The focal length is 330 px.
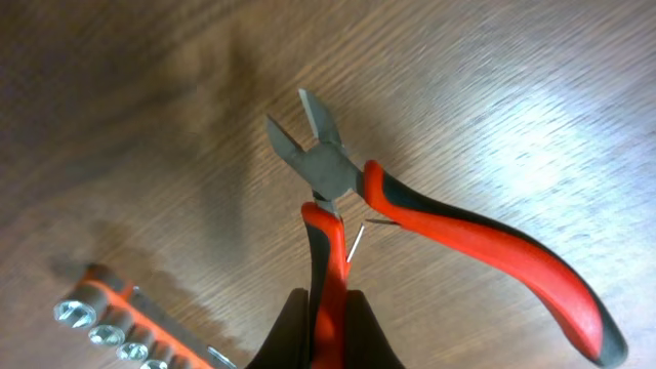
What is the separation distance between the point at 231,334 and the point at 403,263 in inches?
3.92

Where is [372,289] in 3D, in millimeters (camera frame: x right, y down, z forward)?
(24, 53, 166)

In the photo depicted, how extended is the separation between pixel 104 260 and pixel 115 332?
0.109 ft

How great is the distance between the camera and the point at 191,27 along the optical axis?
4.55 inches

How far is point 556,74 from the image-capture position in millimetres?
124

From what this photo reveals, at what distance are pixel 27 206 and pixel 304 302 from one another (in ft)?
0.464

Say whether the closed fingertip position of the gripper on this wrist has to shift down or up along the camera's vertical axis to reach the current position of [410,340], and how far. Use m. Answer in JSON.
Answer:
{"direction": "down", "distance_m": 0.052}

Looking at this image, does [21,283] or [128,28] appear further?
[21,283]

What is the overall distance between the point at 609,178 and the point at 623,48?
0.054 meters

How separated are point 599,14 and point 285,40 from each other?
11.0 centimetres

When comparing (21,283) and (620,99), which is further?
(21,283)

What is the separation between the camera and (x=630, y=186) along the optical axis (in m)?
0.144

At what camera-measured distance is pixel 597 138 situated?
134 millimetres

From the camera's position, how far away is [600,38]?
0.119 m

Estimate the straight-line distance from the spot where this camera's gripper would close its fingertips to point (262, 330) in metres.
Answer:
0.099

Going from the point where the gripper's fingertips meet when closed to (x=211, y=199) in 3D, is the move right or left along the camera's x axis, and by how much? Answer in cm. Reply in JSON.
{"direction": "left", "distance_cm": 4.9}

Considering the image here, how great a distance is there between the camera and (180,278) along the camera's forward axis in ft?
0.530

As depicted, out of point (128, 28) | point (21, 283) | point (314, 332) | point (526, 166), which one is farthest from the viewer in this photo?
point (21, 283)

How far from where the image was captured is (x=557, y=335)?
181mm

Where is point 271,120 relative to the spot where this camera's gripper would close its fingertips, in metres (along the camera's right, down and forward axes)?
(-0.020, -0.059, 0.033)

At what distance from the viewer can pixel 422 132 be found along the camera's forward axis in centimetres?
13.2

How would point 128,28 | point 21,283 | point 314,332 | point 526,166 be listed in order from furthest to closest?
1. point 21,283
2. point 526,166
3. point 128,28
4. point 314,332

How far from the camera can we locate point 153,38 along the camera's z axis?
0.117 m

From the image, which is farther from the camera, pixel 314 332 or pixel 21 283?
pixel 21 283

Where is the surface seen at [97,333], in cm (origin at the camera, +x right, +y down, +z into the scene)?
(-10.2, 6.7, 14.7)

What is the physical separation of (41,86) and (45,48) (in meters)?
0.014

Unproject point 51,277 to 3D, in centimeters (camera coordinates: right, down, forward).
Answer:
(-13.3, 4.6, 16.1)
